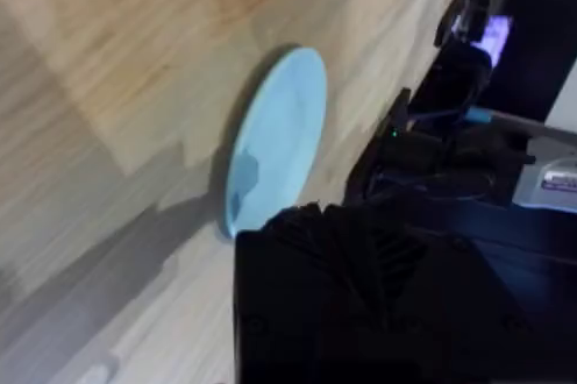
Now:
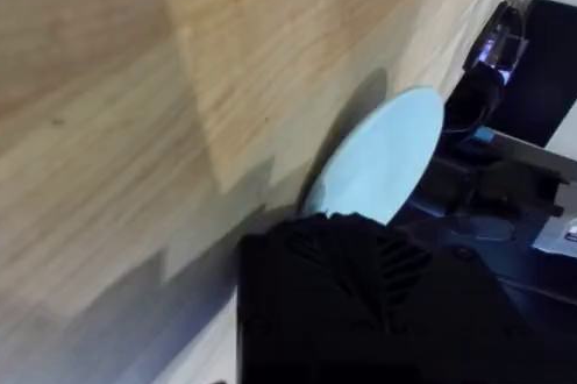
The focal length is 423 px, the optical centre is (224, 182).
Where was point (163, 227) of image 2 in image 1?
[66, 153]
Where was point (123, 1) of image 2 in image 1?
out of view
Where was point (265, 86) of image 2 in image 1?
[153, 32]
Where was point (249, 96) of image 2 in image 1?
[135, 39]
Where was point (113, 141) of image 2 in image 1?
out of view
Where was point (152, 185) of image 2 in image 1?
[41, 109]
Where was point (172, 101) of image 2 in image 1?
[41, 32]
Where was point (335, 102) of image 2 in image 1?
[255, 60]
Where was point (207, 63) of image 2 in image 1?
[72, 1]
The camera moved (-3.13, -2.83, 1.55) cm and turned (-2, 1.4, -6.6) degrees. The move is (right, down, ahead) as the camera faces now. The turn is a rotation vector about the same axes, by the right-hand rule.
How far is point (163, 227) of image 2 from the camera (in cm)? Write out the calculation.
Match in image 1: (66, 153)
Lens distortion: small
With the camera's turn undone = (66, 153) rotated by (2, -1.4, 6.6) degrees = (59, 119)
Disparity in y = 119 - 227 = -108 px
Pixels from centre = 119 - 182 = -63 px
Depth = (focal length * move down - pixels from centre * move ahead) / disparity = (423 * (-2.83) - (-63) * 1.55) / (-108) = (-1197.09 - (-97.65)) / (-108) = -1099.44 / (-108) = 10.2 cm
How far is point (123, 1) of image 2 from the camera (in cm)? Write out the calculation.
Match in image 1: out of view, so can't triangulate
Depth: about 6.2 cm
